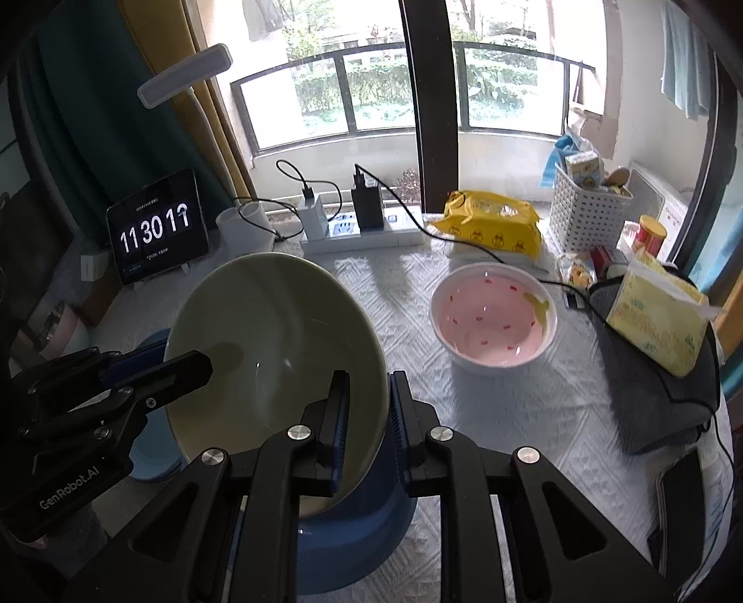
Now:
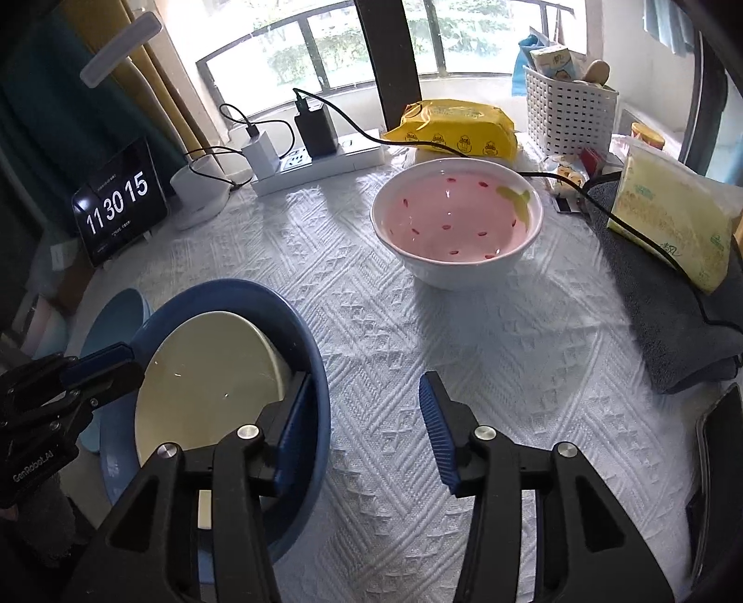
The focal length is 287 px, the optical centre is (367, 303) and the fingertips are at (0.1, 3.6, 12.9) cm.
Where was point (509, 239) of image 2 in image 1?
[527, 335]
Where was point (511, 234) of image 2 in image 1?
[529, 331]
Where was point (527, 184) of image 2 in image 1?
[547, 295]
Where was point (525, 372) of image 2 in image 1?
[529, 438]
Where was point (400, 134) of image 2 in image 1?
[445, 225]
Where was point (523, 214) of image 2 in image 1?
[541, 319]
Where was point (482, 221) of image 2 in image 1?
[508, 317]
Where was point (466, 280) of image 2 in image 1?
[493, 371]
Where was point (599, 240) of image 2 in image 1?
[596, 333]
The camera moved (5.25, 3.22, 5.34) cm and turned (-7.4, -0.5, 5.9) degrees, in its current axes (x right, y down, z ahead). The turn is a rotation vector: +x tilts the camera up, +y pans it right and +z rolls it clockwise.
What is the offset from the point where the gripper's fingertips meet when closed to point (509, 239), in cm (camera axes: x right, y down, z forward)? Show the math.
Match in image 1: (527, 335)
Lens distortion: too large to triangulate
Depth ≈ 19.8 cm
Right of the camera ≈ 11.0 cm
Down from the camera ≈ -4.9 cm
Offset = (right, down, depth) − fingertips = (11.0, -4.9, 19.8) − (0.1, 3.6, 12.9) = (10.9, -8.5, 6.9) cm
Is that point where the fingertips would close? no
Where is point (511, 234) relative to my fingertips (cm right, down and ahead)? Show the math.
Match in image 1: (529, 331)
Lens distortion: too large to triangulate
Depth ≈ 19.7 cm
Right of the camera ≈ 11.1 cm
Down from the camera ≈ -5.4 cm
Offset = (right, down, depth) − fingertips = (11.1, -5.4, 19.7) − (0.1, 3.6, 12.9) = (11.0, -9.0, 6.8) cm
Is that point where the fingertips would close? no
